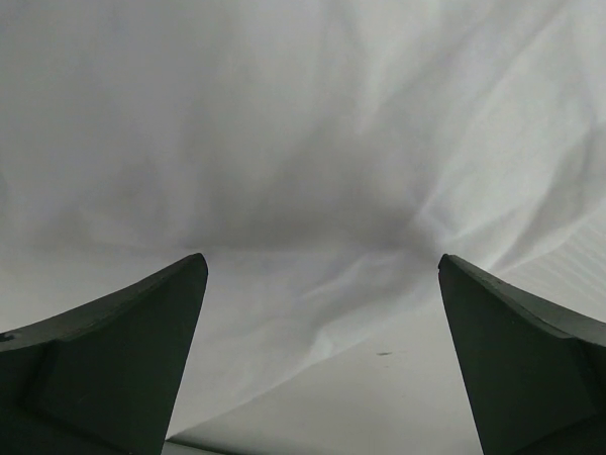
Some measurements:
does the white cloth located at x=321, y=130 fall within 28 millimeters of gripper tips
Reply YES or NO.
NO

